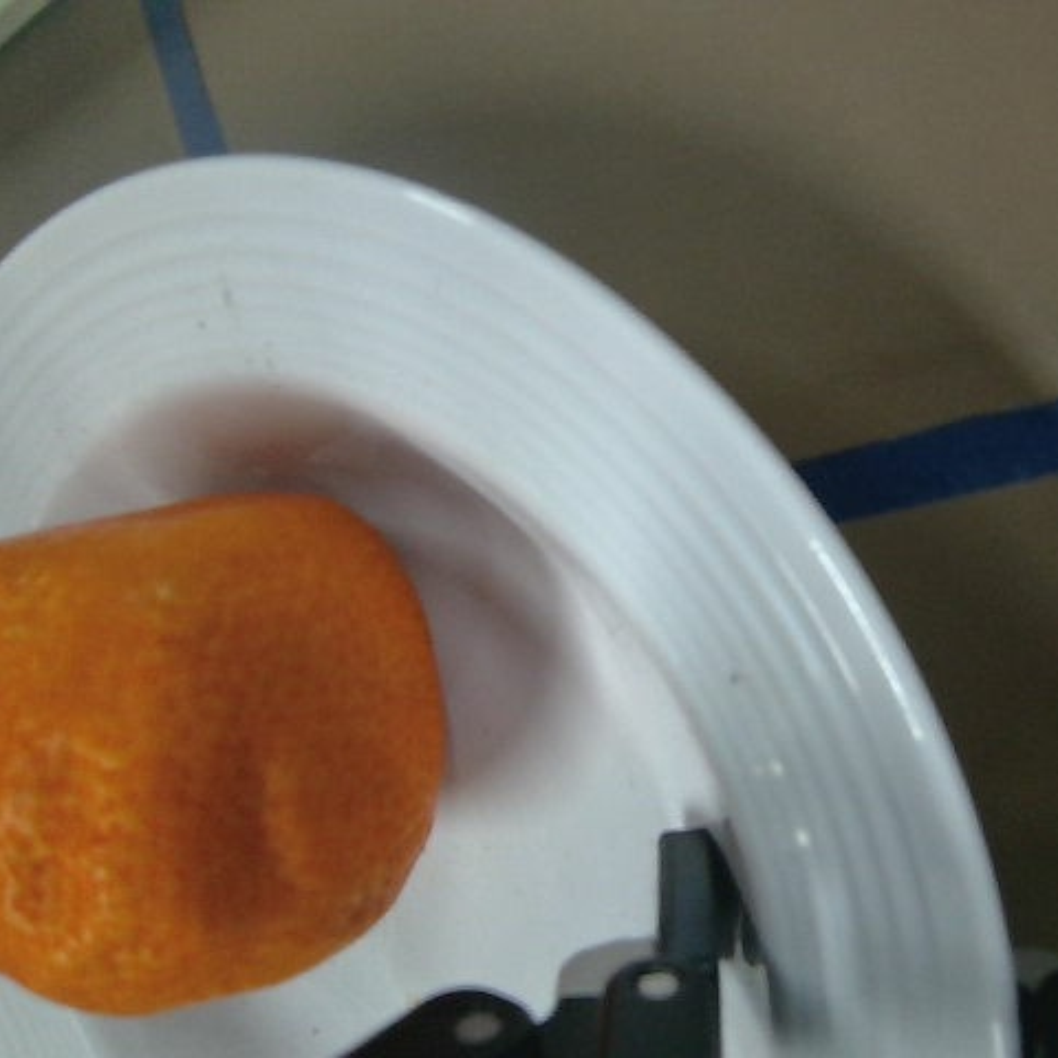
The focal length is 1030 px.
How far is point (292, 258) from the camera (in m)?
0.140
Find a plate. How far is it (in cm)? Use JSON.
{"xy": [671, 649], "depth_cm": 12.5}
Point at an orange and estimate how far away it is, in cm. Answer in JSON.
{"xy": [206, 704], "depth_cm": 13.5}
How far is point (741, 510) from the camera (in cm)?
11.7
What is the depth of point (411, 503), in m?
0.167
